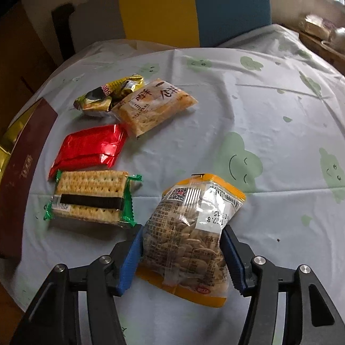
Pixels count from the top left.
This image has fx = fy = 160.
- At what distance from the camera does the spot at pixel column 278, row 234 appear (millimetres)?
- 104 millimetres
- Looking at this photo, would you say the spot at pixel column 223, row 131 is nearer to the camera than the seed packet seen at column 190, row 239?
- nope
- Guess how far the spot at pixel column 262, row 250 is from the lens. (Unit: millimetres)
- 101 millimetres
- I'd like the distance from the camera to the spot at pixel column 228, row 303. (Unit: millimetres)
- 86 millimetres
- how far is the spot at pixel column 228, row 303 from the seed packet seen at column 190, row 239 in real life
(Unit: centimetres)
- 6.2 centimetres
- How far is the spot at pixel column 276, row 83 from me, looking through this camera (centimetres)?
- 19.5 centimetres
